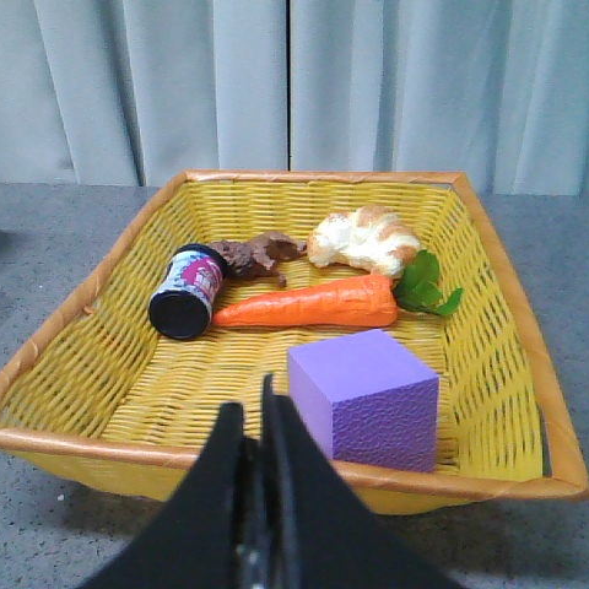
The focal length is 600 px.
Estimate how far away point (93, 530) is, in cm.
32.8
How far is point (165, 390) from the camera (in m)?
0.411
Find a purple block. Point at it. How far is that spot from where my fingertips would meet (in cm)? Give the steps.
Where the fingertips would meet: pixel (261, 446), depth: about 11.7 cm
Purple block: pixel (363, 393), depth: about 29.2 cm
Ahead = object depth - fingertip depth = 29.2 - 11.7 = 17.5 cm
Right of the fingertips: about 5.4 cm
Down from the fingertips: about 2.3 cm
Total distance = sqrt(ahead^2 + right^2 + down^2) = sqrt(17.5^2 + 5.4^2 + 2.3^2) = 18.5 cm
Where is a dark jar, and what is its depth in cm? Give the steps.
Location: (180, 303)
Edges: (163, 282), (214, 300)
Size in pixels = sqrt((214 - 163)^2 + (300 - 282)^2) = 54 px
Actual size: about 4.0 cm
Distance = focal length * actual size / size in pixels = 600 * 4.0 / 54 = 44.4 cm
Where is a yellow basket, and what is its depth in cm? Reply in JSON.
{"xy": [104, 401], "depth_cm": 38.7}
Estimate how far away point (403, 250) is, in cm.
48.8
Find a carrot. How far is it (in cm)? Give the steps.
Location: (361, 301)
Edges: (246, 300), (394, 300)
Size in pixels = 394 - 246 = 148 px
Actual size: about 11.3 cm
Distance = focal length * actual size / size in pixels = 600 * 11.3 / 148 = 45.8 cm
